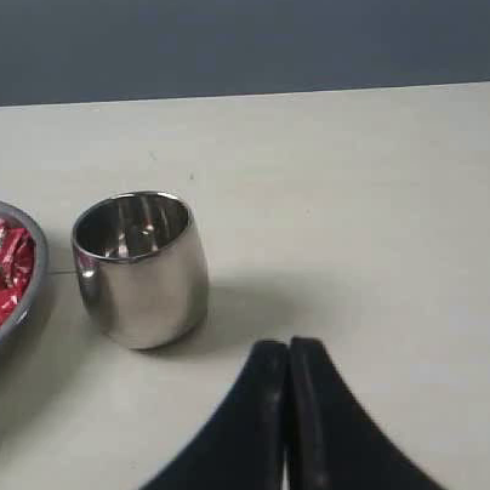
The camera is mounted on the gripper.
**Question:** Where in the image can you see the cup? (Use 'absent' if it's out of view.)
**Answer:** (142, 272)

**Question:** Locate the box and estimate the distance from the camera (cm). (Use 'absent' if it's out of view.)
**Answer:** absent

